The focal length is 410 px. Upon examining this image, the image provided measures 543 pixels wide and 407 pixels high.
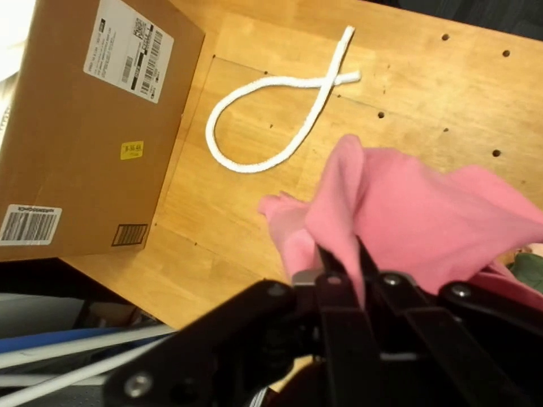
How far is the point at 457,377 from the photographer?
3.16 inches

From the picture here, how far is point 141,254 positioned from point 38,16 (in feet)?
1.370

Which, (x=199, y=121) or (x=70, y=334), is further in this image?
(x=70, y=334)

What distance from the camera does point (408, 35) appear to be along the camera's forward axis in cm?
59.6

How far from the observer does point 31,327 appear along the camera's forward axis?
4.839 ft

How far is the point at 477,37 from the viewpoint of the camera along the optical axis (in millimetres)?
566

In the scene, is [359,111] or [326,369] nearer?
[326,369]

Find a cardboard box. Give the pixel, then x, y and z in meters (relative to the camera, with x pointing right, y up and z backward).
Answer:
(87, 141), at (-0.237, 0.081, -0.531)

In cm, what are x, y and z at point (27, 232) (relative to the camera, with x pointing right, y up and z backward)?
(-29.1, -3.5, -49.1)

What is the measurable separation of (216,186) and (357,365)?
616 millimetres

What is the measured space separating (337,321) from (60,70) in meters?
0.477

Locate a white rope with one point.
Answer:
(267, 164)

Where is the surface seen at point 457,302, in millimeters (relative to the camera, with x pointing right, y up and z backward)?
(52, -28, -116)

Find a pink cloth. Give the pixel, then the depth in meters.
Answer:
[420,221], 0.174 meters

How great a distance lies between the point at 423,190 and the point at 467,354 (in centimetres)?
10.5

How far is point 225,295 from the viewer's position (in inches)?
26.47

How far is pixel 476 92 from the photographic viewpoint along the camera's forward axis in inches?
22.19

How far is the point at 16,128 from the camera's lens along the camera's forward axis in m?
0.436

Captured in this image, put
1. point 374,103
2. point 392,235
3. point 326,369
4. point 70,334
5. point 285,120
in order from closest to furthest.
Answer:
point 326,369, point 392,235, point 374,103, point 285,120, point 70,334

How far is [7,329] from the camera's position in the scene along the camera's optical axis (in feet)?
4.529
